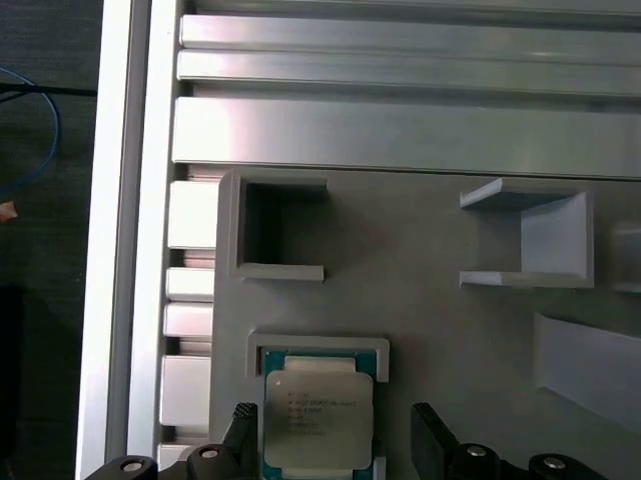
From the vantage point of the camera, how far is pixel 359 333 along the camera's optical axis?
0.172 metres

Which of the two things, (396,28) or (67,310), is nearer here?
(396,28)

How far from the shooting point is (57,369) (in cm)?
100.3

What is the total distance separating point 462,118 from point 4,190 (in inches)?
48.69

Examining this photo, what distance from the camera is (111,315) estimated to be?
0.586 feet

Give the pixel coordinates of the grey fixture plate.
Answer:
(432,320)

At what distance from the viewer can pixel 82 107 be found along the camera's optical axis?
1.043m

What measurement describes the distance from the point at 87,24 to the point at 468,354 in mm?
1289

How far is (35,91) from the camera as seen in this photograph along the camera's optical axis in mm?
928

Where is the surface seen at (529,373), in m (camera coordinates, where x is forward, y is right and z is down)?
(0.172, 0.092, 0.057)

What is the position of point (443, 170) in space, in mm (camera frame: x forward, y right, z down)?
(182, 56, -34)

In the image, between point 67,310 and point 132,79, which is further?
point 67,310

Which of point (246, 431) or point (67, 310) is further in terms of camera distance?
point (67, 310)

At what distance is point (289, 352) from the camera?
16.1cm

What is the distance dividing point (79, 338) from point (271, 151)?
1.059 m

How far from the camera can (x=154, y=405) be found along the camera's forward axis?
0.584 ft

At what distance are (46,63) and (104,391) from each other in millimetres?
1215

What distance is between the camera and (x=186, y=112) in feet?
0.602
